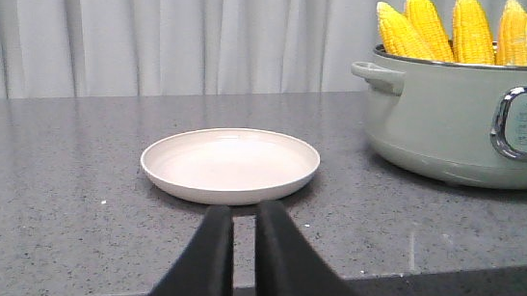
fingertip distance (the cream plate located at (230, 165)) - 44.4 centimeters.
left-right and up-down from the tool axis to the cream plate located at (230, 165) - 0.7 centimeters left / 19.1 centimeters down.
